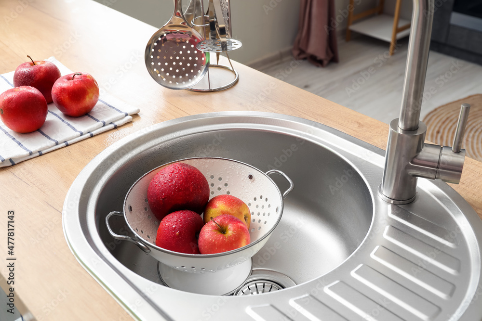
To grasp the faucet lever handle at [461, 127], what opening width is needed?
around 1.0 cm
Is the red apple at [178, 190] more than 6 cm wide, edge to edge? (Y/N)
Y
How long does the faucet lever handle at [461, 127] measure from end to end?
around 6.2 cm
